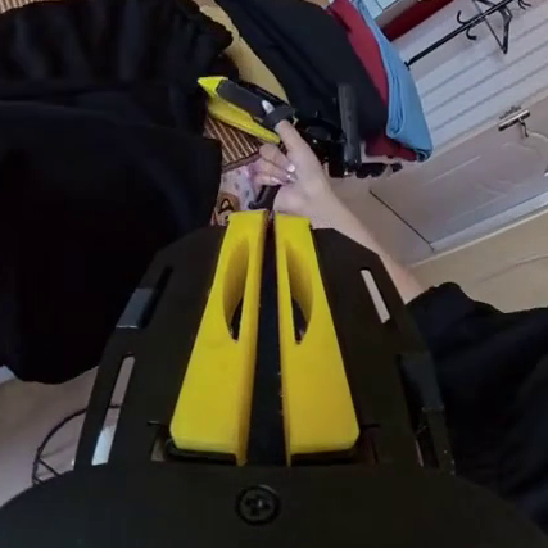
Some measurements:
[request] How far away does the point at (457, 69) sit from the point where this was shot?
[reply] ~1942 mm.
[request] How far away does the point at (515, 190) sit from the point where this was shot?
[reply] ~2006 mm.
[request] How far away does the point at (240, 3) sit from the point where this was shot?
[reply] ~540 mm.
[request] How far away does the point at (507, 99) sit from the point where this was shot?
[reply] ~1894 mm.
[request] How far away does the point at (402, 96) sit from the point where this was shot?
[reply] ~647 mm.
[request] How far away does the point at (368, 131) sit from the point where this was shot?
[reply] ~627 mm.
